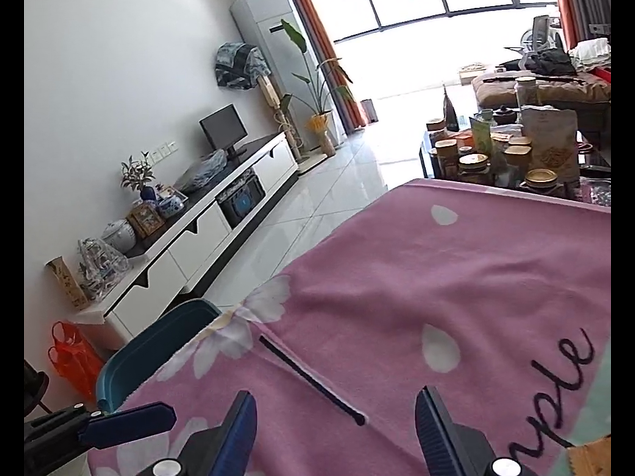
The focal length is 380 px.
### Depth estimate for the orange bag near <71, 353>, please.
approx. 1.30 meters

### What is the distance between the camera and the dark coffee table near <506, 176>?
approx. 0.93 meters

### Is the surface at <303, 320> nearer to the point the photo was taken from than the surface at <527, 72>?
yes

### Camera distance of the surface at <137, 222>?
approx. 1.88 meters

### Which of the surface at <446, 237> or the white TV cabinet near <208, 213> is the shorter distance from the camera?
the surface at <446, 237>

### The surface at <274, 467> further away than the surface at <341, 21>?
no

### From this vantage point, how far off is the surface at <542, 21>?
approx. 2.40 meters

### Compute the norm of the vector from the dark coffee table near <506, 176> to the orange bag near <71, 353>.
approx. 1.74 meters

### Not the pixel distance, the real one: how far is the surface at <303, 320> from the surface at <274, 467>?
approx. 0.12 meters

